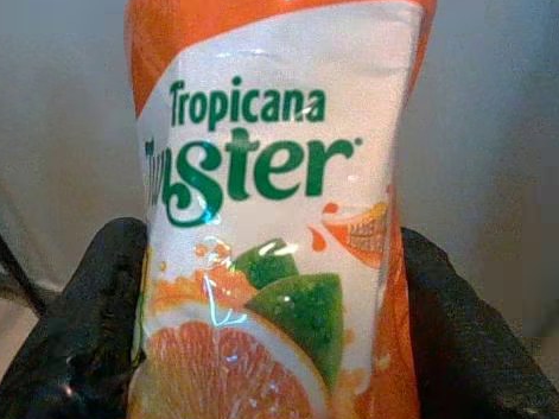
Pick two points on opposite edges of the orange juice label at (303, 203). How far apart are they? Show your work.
Physical span ≈ 3.5 cm
Opposite edges: (146, 202), (395, 205)
Apparent span = sqrt((395 - 146)^2 + (205 - 202)^2) = 249 px
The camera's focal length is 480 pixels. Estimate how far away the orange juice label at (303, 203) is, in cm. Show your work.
Depth = focal length * physical span / apparent span = 480 * 3.5 / 249 = 6.7 cm
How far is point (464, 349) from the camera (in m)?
0.06
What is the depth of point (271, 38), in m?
0.06
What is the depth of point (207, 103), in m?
0.06
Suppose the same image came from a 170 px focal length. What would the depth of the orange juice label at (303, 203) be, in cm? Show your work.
Depth = focal length * physical span / apparent span = 170 * 3.5 / 249 = 2.4 cm
